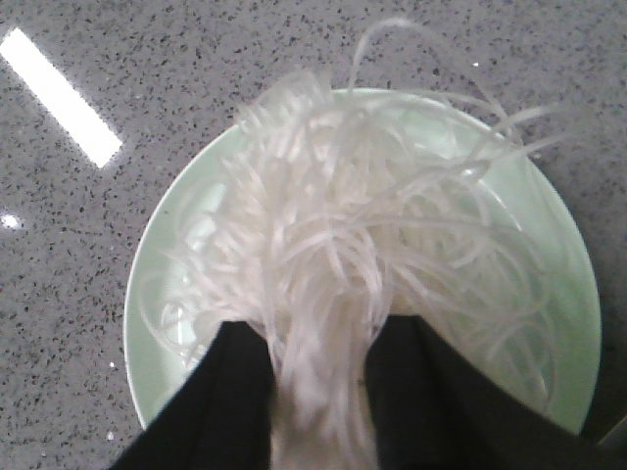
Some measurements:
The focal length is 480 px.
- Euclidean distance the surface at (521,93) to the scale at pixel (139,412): Not in this picture
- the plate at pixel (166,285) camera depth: 22 centimeters
